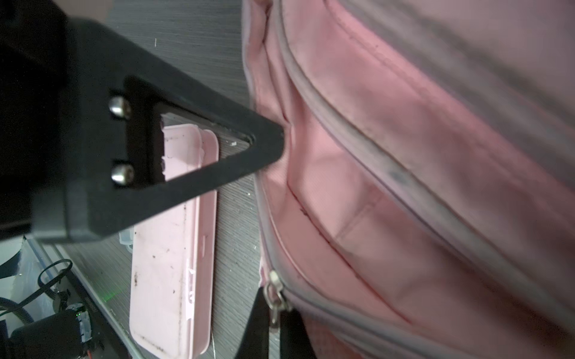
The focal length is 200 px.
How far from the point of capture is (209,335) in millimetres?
187

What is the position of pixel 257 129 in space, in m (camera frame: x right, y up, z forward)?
(-0.009, 0.021, 0.089)

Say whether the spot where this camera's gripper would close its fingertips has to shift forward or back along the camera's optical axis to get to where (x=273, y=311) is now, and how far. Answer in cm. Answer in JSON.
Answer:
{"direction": "back", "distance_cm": 2.0}

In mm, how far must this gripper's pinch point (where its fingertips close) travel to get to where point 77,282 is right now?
386

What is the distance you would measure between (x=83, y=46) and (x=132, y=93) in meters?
0.016

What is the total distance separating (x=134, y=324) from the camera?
0.198m

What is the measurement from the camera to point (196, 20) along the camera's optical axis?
218 millimetres

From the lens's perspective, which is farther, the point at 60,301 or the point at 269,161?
the point at 60,301

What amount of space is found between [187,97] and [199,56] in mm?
173

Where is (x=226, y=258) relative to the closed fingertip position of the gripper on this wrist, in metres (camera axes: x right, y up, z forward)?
(-0.045, -0.018, 0.093)

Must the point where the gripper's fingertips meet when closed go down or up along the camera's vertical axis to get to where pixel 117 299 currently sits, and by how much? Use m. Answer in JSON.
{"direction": "down", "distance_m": 0.100}

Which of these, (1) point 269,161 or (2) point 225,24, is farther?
(2) point 225,24

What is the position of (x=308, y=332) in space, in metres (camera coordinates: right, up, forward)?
(0.012, -0.051, 0.072)

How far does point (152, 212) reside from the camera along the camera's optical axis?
73 millimetres

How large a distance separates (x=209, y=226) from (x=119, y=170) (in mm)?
125

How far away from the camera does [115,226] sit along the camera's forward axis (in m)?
0.066

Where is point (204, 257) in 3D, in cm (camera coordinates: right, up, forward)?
(-6.4, -6.5, 18.0)

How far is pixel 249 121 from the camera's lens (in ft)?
0.288

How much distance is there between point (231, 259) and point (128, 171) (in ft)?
0.446

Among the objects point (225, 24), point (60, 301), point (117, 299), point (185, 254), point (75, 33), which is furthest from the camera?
point (60, 301)

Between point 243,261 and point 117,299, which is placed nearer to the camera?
point 243,261

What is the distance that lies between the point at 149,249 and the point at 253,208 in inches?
4.25

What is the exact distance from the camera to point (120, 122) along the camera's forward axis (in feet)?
0.216

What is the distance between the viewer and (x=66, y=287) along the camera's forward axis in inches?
12.25

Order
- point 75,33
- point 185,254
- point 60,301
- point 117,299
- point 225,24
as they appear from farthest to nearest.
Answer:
point 60,301, point 117,299, point 225,24, point 185,254, point 75,33

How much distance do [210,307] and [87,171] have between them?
16.9 centimetres

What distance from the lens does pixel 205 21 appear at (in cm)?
21.1
